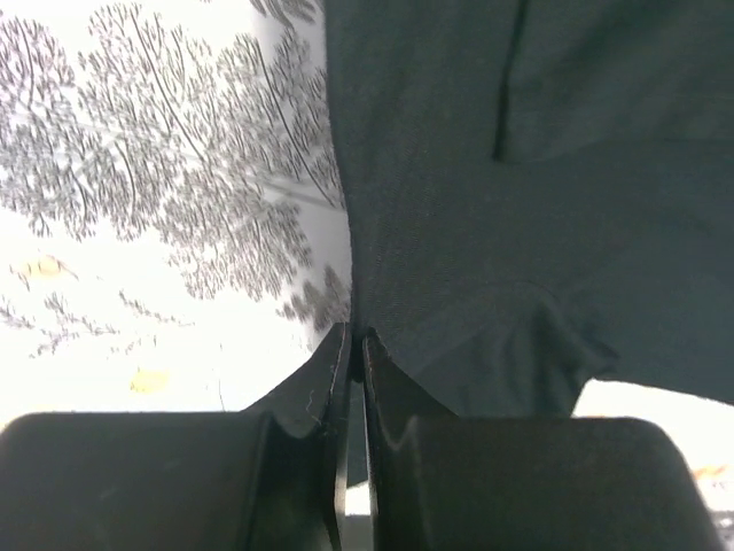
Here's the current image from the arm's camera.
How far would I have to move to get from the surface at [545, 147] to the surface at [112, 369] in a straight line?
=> Roughly 219mm in a straight line.
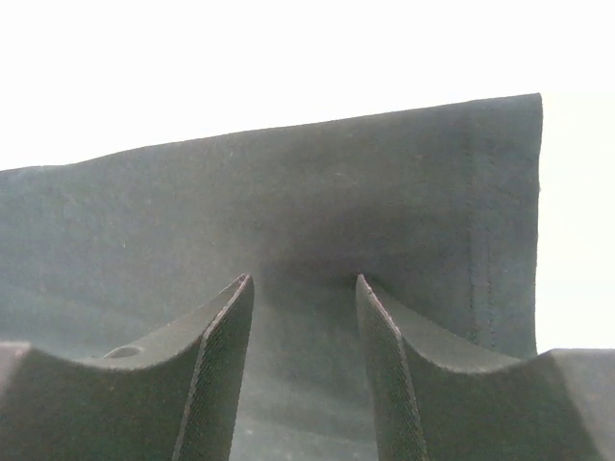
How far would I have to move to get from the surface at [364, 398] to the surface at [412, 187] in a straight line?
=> Roughly 90mm in a straight line.
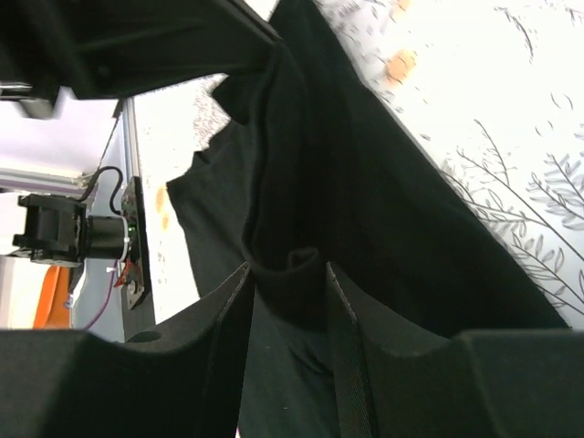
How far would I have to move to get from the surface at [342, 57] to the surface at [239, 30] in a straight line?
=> Roughly 89mm in a straight line.
